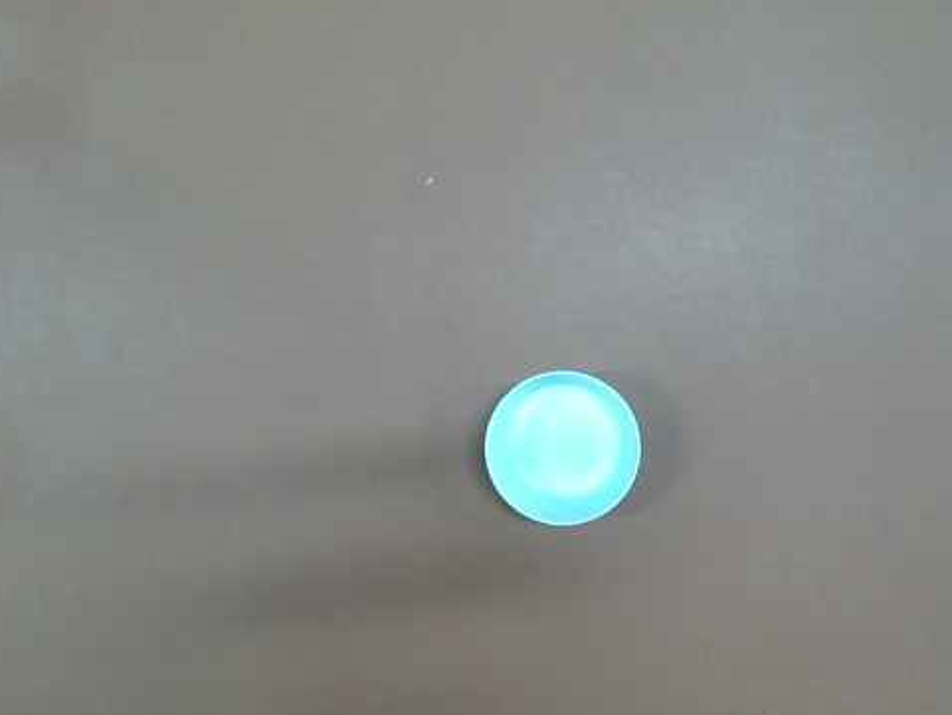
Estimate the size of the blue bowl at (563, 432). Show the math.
Actual span: about 12.2 cm
Edges: (485, 448), (640, 448)
Apparent span = 640 - 485 = 155 px
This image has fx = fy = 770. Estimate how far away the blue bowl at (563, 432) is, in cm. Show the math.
Distance = focal length * actual span / apparent span = 770 * 12.2 / 155 = 60.6 cm
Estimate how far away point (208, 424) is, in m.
0.638
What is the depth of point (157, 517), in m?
0.655
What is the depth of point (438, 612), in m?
0.662
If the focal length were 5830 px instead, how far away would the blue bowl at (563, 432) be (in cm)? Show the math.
Distance = focal length * actual span / apparent span = 5830 * 12.2 / 155 = 458.9 cm
